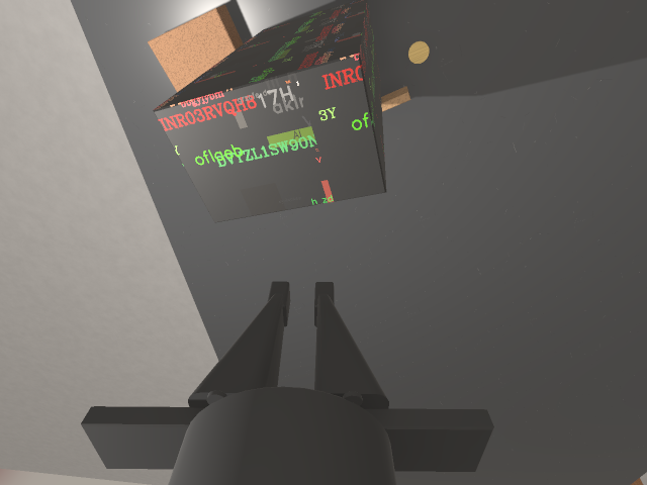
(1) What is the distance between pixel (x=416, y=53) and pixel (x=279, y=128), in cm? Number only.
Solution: 25
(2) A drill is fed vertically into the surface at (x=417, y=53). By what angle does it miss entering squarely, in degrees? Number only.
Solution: 0
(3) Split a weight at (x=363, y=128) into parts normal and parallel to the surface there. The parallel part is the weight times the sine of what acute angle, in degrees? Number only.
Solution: 0
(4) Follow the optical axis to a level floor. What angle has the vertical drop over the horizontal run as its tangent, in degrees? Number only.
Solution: 51
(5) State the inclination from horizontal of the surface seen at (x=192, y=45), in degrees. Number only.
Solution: 0
